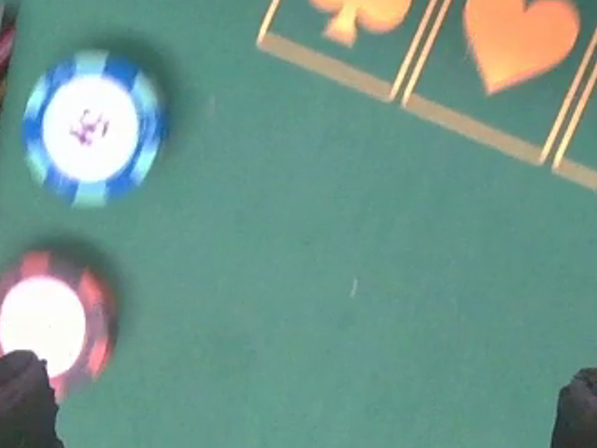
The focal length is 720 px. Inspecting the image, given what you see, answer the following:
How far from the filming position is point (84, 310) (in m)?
0.207

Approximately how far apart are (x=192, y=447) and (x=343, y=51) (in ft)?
0.407

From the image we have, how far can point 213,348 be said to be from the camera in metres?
0.214

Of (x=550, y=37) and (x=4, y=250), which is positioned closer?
(x=550, y=37)

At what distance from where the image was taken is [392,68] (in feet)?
0.651

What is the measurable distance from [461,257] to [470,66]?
0.054 m

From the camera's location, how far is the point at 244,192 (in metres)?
0.207

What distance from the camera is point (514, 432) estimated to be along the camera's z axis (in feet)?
0.679

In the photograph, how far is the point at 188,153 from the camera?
0.683 feet

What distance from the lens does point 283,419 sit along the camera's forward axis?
0.703ft

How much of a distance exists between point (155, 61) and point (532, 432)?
151 mm

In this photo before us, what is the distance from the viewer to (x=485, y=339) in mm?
205

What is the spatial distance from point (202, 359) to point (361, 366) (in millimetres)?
46

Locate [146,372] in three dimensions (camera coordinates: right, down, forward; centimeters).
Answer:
(-4.5, 4.4, 21.7)

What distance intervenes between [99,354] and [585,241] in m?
0.140

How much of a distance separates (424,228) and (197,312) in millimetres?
71

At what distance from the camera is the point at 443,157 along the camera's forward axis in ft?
0.656

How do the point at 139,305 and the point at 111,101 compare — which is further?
the point at 139,305

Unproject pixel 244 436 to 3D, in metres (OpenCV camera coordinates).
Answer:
(-0.016, 0.062, 0.216)

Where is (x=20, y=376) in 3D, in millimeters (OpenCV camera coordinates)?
(-34, 18, 89)
